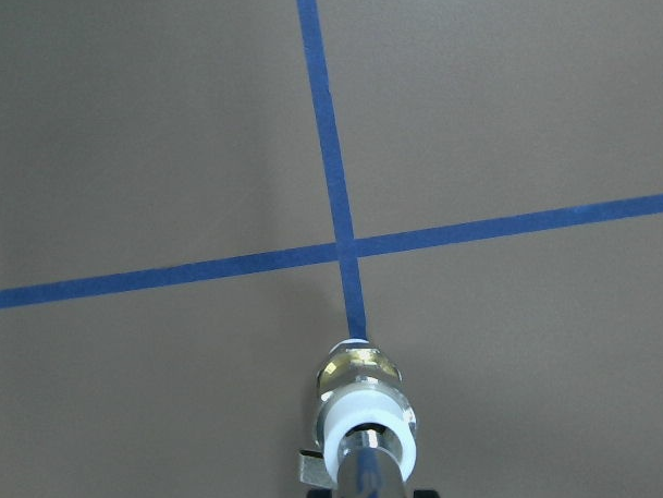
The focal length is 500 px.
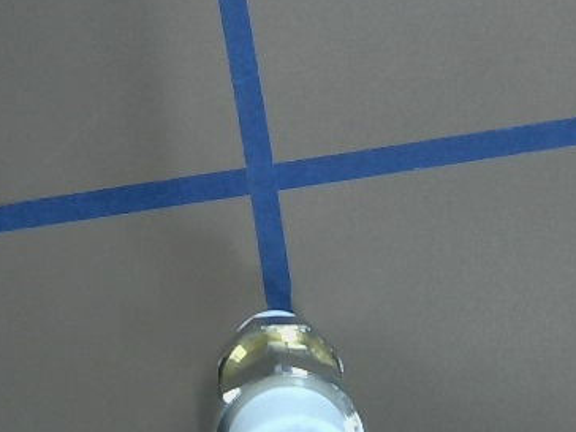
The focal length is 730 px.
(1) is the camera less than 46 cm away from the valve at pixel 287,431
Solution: yes
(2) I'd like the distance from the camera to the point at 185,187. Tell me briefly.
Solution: That's 26.0 cm.
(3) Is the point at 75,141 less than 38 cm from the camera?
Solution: yes
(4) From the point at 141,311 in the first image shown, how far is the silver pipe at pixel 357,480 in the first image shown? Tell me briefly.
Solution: Around 15.9 cm.
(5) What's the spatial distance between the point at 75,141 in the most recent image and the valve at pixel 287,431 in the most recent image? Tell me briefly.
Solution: Around 12.8 cm.
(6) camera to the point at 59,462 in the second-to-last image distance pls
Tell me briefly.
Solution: 27.6 cm, roughly.
